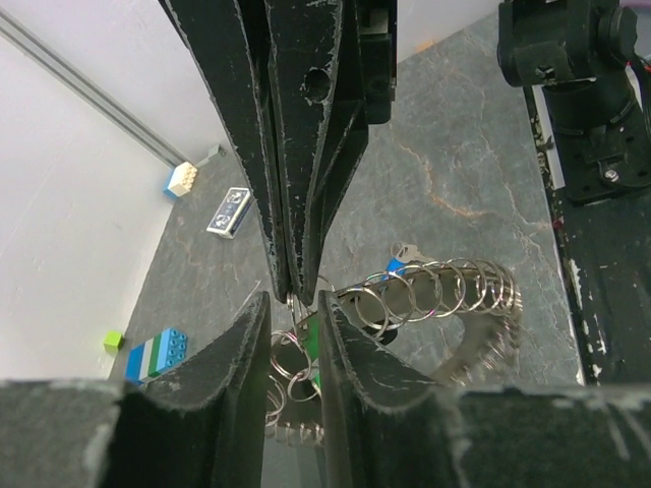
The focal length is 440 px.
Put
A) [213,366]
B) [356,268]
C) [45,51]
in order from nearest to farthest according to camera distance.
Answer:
[213,366] → [356,268] → [45,51]

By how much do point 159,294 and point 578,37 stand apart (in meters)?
0.698

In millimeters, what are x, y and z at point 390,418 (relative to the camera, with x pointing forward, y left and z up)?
(43, -6, -17)

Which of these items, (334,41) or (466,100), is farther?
(466,100)

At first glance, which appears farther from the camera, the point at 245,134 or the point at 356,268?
the point at 356,268

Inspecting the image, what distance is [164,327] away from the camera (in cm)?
70.5

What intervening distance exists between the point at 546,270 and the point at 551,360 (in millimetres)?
79

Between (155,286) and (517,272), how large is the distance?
2.076ft

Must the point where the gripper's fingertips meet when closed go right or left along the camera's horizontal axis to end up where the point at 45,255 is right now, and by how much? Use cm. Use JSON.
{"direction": "left", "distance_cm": 47.2}

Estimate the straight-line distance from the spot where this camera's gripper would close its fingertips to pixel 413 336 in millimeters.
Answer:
306

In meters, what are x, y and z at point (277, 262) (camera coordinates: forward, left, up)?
(0.154, 0.017, -0.007)

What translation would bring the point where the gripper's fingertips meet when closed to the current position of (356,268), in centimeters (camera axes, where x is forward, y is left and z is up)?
(37.3, -4.7, -1.0)

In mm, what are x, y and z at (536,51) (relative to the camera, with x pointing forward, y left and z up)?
(348, -162, 149)

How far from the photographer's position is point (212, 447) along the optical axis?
0.161 feet

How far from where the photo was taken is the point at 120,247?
840 mm

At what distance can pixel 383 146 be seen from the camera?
610 mm

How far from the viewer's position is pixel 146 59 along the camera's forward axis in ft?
2.598

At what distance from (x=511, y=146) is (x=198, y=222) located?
56.2 centimetres

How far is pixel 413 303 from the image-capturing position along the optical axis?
0.552 feet

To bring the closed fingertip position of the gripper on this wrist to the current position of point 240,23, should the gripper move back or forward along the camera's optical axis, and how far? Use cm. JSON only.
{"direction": "back", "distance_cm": 3.2}

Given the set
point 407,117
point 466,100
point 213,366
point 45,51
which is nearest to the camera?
point 213,366

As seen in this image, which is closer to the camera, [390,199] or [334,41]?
[334,41]

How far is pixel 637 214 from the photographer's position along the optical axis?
0.367 meters

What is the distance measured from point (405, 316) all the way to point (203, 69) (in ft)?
0.364

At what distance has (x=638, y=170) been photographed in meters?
0.376

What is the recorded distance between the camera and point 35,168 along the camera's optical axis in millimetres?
744

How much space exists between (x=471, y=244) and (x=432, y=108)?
0.232m
